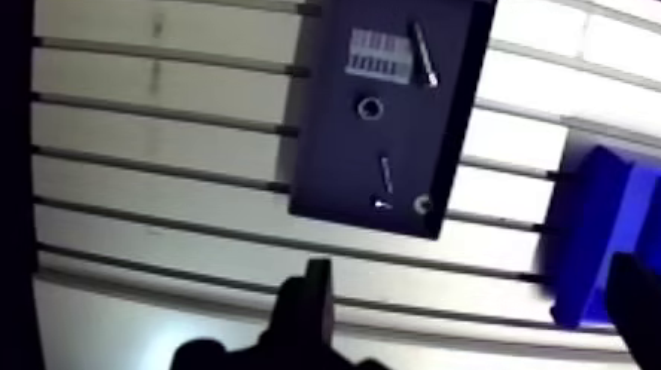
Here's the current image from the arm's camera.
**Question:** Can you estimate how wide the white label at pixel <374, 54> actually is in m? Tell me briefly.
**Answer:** About 0.036 m.

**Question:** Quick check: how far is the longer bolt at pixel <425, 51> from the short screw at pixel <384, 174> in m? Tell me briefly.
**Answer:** Best guess: 0.106 m.

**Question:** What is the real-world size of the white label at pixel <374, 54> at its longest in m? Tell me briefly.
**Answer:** Roughly 0.052 m.

